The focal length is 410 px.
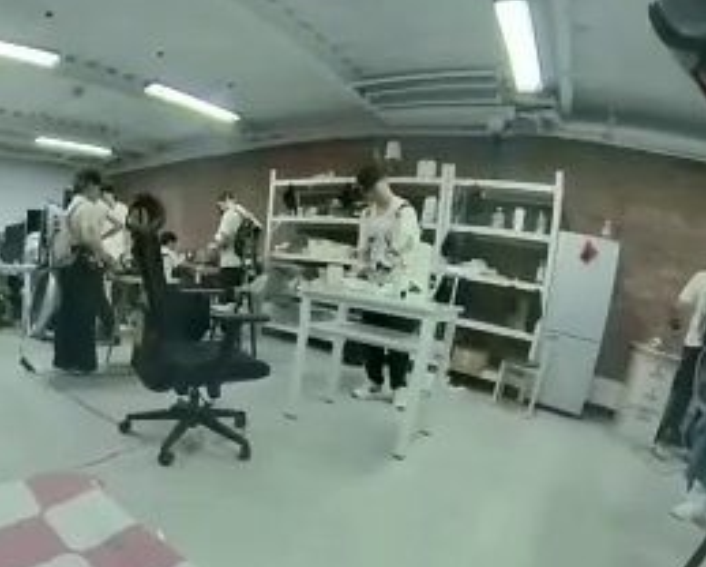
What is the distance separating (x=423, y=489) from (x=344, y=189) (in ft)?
11.328

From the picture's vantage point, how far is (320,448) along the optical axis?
201.3 centimetres

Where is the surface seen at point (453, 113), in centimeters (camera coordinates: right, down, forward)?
(104.2, -166.4, 437.3)

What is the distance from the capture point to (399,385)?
3189 mm

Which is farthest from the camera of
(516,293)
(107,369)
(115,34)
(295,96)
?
(295,96)

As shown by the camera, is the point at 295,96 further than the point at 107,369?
Yes

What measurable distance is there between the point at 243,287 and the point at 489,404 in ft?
7.827

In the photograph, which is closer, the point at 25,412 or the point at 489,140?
the point at 25,412

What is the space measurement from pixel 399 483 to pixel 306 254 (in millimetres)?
3136

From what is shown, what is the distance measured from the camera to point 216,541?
109.1cm

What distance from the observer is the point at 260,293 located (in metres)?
3.842

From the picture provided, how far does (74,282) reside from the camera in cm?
229.0

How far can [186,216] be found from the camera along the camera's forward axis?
5665 mm

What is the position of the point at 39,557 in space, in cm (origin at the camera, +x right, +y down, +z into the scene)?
(-23.0, 21.2, 20.6)

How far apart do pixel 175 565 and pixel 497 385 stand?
3740mm

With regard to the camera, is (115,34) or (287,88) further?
(287,88)

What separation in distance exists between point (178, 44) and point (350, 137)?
2.173 metres

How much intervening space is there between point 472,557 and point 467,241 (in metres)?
3.182

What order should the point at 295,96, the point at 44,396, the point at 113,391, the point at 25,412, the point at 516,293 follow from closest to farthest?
the point at 25,412 → the point at 44,396 → the point at 113,391 → the point at 516,293 → the point at 295,96

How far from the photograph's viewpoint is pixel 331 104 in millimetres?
4962

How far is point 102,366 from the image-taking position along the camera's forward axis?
8.599 ft

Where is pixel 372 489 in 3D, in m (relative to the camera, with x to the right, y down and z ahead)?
(0.131, 0.869, 1.712)

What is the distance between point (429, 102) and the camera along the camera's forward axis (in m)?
4.199
